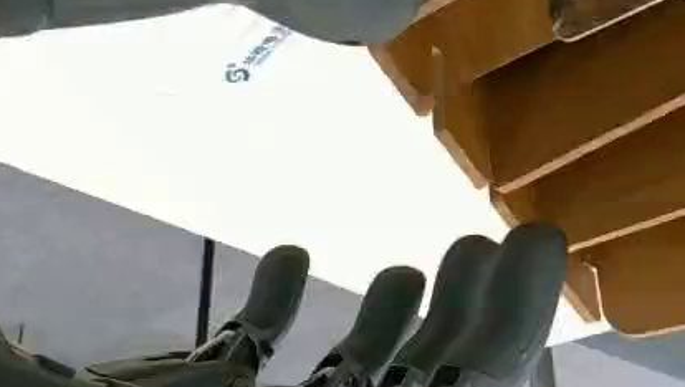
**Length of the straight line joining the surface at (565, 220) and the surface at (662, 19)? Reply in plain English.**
It's about 5.7 cm.

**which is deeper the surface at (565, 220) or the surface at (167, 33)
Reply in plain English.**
the surface at (167, 33)

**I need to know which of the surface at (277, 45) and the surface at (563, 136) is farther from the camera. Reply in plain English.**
The surface at (277, 45) lies farther out.

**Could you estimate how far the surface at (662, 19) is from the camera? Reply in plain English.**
The camera is 16.5 cm from the surface at (662, 19).

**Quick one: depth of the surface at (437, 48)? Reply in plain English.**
About 18.5 cm.

